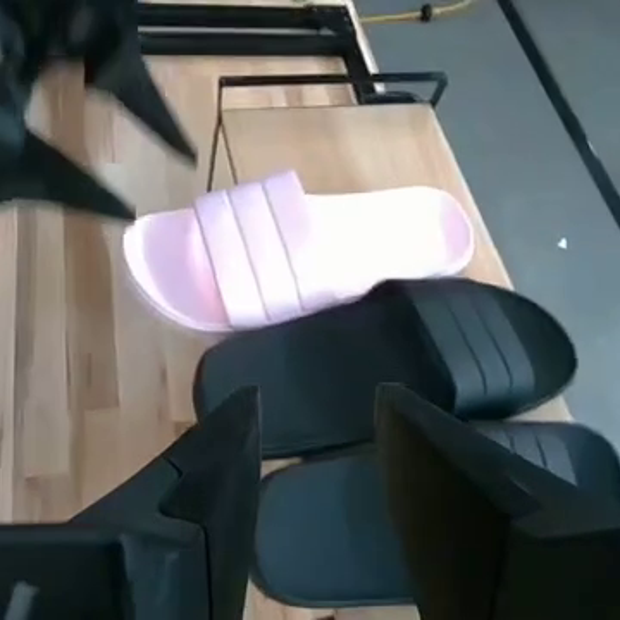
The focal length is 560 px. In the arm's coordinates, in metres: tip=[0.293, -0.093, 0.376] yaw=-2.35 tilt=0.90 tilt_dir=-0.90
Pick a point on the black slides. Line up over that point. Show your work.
Black slides: at (400, 364)
Spot straight below the gripper: (212, 580)
Gap right in the picture ~ 0.100 m
Gap up in the picture ~ 0.110 m
Picture right, in the arm's axes = (cos(yaw), sin(yaw)) = (cos(-2.35), sin(-2.35)) = (-0.703, -0.711)
Picture up, in the arm's axes = (-sin(yaw), cos(yaw)) = (0.711, -0.703)
Move = gap right * picture right + gap up * picture up = 0.100 * (-0.703, -0.711) + 0.110 * (0.711, -0.703) = (0.008, -0.148) m
New position = tip + move = (0.293, -0.093) + (0.008, -0.148) = (0.301, -0.241) m
Distance to move = sqrt(0.008**2 + (-0.148)**2) = 0.148 m
Lined up to begin with (within 0.02 m)? 0.148 >= 0.02, so no
